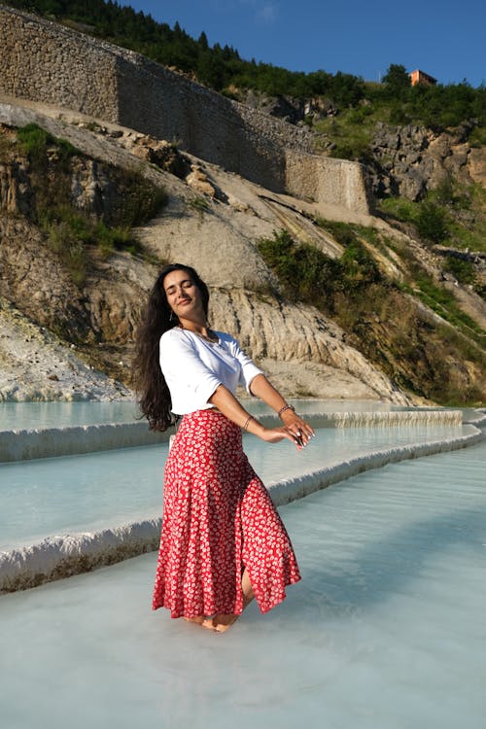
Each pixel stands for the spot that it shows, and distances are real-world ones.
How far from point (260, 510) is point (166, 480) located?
0.34 m

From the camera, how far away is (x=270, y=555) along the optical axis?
2.29 metres

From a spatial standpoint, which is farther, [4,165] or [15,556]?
[4,165]

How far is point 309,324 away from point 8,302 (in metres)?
6.85

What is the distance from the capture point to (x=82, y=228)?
16.0 m

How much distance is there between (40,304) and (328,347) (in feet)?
20.4

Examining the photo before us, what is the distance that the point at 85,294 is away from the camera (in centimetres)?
1409

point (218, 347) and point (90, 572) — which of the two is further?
point (90, 572)

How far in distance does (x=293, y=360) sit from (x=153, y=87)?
19.7m

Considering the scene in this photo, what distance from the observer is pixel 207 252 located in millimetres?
17312

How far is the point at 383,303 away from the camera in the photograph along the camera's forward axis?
19266 millimetres

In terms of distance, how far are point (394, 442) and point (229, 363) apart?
5742 millimetres

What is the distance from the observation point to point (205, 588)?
2.31m

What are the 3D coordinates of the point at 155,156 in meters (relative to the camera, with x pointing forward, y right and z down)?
(21.30, -2.58, -6.13)

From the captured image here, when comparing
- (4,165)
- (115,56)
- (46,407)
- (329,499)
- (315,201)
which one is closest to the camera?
(329,499)

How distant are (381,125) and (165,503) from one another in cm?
5586

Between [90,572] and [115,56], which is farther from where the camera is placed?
[115,56]

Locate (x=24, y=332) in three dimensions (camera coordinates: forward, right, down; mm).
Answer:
(11805, -3554, -515)

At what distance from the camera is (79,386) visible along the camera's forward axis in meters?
11.0

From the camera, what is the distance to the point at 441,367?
18.6m

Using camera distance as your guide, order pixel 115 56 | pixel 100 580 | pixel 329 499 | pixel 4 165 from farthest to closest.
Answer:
pixel 115 56
pixel 4 165
pixel 329 499
pixel 100 580

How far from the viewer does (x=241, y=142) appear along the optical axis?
35906 millimetres

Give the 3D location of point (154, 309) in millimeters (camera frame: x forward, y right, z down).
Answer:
(2631, -323, -199)
